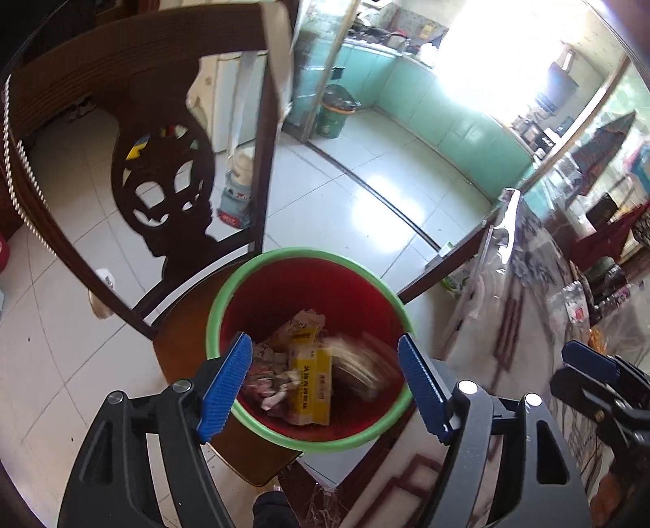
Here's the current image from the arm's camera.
Query: Looking at this photo, what's the depth of the green bin @ x=335, y=112?
A) 2.580 m
B) 1.506 m
C) 4.421 m
Result: B)
Query: How far is pixel x=248, y=221 beyond the yellow box @ x=311, y=380 as seen from the camera?
A) 0.193 m
B) 0.057 m
C) 0.031 m
D) 0.105 m
Result: A)
Query: Compute the depth of pixel x=303, y=302 in camera coordinates.
A) 0.563 m
B) 0.280 m
C) 0.397 m
Result: C)
Query: Are the camera and pixel x=491, y=389 separated by more than 0.088 m?
A) No
B) Yes
Result: B)
Query: Figure out whether pixel x=468, y=162 or pixel x=221, y=394 is nearer the camera.
A) pixel x=221, y=394
B) pixel x=468, y=162
Result: A)
Query: Estimate depth: pixel x=259, y=135.
A) 0.670 m
B) 1.264 m
C) 0.188 m
D) 0.355 m
Result: D)
Query: Along the viewing direction, how far away is pixel x=334, y=297?
A) 0.381 m
B) 0.208 m
Result: A)
Query: Please give distance of the green bin @ x=335, y=112 from the yellow box @ x=311, y=380.
A) 1.752 m
B) 1.045 m
Result: A)
